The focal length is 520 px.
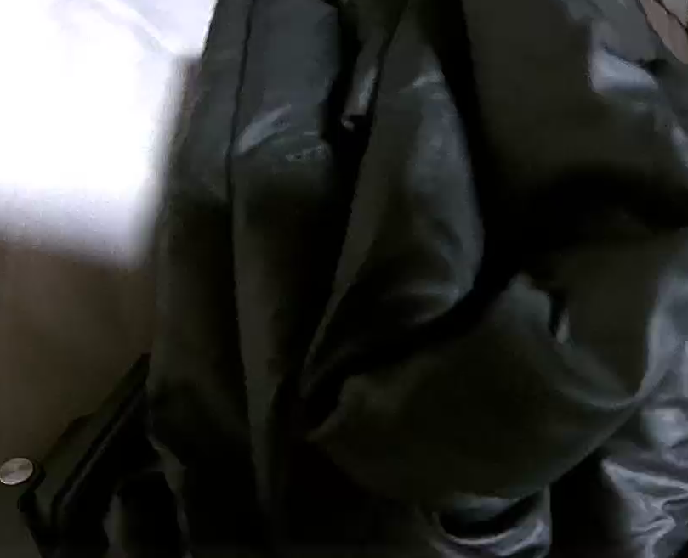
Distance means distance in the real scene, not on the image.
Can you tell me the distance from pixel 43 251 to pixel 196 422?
5.0cm

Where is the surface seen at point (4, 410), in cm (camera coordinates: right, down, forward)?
(-6.8, 2.8, 8.7)

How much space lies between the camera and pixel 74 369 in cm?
9.8

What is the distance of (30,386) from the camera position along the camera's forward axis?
0.091 m

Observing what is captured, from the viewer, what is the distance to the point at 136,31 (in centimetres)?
12.1

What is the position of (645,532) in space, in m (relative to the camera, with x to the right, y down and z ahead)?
(0.045, 0.042, 0.065)

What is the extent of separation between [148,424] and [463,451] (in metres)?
0.059

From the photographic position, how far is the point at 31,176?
99 mm

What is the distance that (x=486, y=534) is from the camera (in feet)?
0.203

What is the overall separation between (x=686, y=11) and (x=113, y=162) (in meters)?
0.830

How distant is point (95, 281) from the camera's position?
0.105 metres

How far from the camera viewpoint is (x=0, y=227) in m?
0.093

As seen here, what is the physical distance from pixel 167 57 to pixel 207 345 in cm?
8.5

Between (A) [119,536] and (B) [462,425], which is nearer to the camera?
(B) [462,425]

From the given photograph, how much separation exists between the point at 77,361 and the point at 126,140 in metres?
0.053

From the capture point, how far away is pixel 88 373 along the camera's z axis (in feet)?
0.327

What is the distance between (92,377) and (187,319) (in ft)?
0.111

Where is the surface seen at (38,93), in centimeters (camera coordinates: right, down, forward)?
(-7.3, -4.1, 10.3)

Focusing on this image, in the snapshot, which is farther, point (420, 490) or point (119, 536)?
point (119, 536)

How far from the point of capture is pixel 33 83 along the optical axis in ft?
0.335
